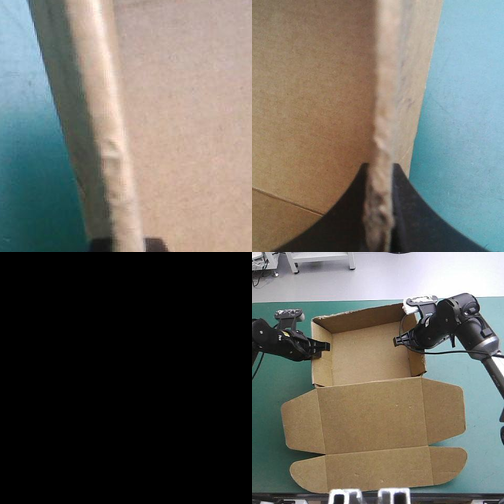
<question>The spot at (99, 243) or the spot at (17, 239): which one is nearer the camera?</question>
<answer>The spot at (99, 243)</answer>
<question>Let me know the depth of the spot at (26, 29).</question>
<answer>31.6 centimeters</answer>
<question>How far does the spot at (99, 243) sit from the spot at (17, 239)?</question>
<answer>19.4 centimeters</answer>
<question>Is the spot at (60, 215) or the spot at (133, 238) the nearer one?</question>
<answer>The spot at (133, 238)</answer>
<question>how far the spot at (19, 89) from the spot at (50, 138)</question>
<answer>3.4 centimeters</answer>
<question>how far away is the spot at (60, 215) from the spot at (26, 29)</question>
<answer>11.6 centimeters</answer>
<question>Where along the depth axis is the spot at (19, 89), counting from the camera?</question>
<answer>30.7 centimeters</answer>
